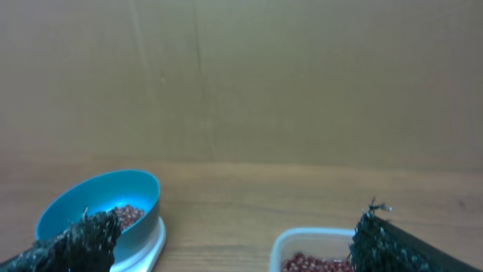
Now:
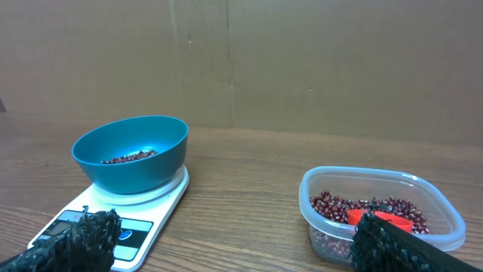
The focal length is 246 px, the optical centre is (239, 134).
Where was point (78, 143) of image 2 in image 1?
[44, 215]
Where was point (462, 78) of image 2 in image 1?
[434, 109]
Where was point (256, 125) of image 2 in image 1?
[236, 158]
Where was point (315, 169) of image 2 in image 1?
[286, 233]
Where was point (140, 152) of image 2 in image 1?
[114, 208]
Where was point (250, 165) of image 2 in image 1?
[229, 211]
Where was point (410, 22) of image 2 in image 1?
[381, 58]
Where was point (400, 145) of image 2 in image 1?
[379, 175]
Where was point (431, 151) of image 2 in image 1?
[409, 181]
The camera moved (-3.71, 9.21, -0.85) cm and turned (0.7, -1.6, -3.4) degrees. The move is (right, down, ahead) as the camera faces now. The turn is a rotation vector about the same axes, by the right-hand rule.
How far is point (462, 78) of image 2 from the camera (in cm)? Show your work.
Same point in image 1: (434, 109)
Lens distortion: small
Corrected for the turn = (434, 109) rotated by (-0.7, 1.6, 3.4) degrees = (446, 124)
Disparity in y = 124 - 78 = 46 px
Pixels from centre = 124 - 134 = -10 px
Depth = (focal length * move down - pixels from centre * move ahead) / disparity = (246 * 9.21 - (-10) * (-0.85)) / 46 = (2265.66 - 8.5) / 46 = 2257.16 / 46 = 49.1 cm
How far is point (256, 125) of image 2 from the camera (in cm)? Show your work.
Same point in image 1: (236, 158)
Lens distortion: small
Corrected for the turn = (236, 158) rotated by (-0.7, 1.6, 3.4) degrees = (241, 161)
Disparity in y = 161 - 125 = 36 px
Pixels from centre = 161 - 134 = 27 px
Depth = (focal length * move down - pixels from centre * move ahead) / disparity = (246 * 9.21 - 27 * (-0.85)) / 36 = (2265.66 - (-22.95)) / 36 = 2288.61 / 36 = 63.6 cm
